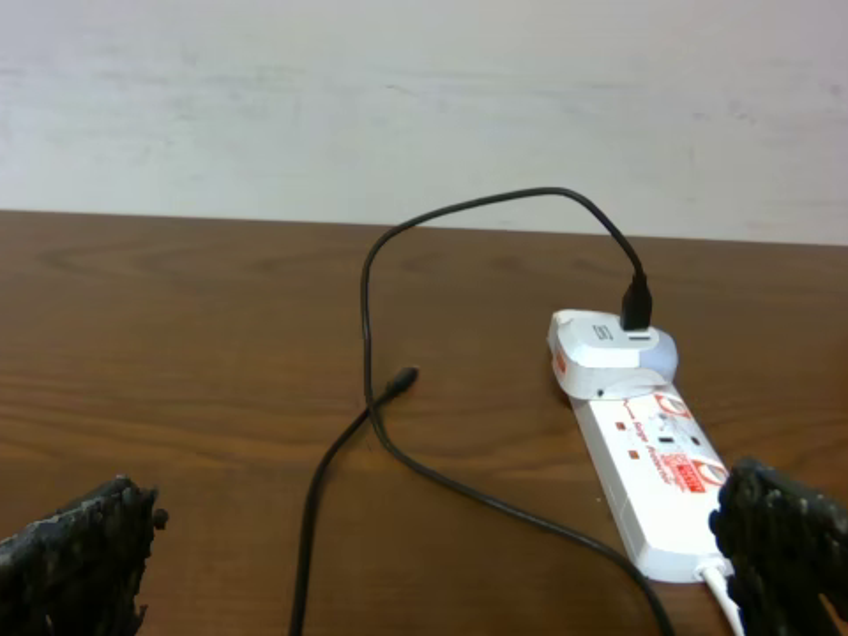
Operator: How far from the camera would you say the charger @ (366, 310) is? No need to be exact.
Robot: Close to 459 mm.
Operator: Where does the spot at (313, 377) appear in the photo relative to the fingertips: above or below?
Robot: In the photo, the spot at (313, 377) is above the fingertips.
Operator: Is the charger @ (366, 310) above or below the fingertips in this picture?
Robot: In the picture, the charger @ (366, 310) is above the fingertips.
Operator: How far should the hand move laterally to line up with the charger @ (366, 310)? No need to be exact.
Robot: It's 42 mm to the left.
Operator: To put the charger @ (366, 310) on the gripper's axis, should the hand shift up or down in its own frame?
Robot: Move the gripper down.
